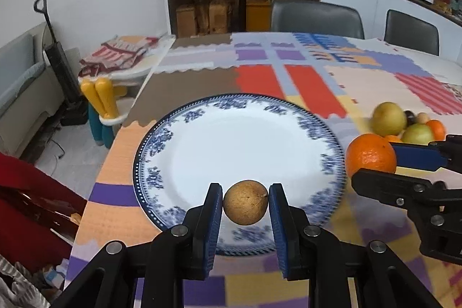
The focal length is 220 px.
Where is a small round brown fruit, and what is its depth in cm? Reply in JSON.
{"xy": [244, 204], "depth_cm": 11.4}
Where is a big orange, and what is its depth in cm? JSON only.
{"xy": [372, 151], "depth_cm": 13.0}
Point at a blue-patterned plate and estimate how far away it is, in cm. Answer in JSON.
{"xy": [226, 140], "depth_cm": 24.7}
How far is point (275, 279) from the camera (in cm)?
13.7
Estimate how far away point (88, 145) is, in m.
1.262
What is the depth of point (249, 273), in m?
0.142
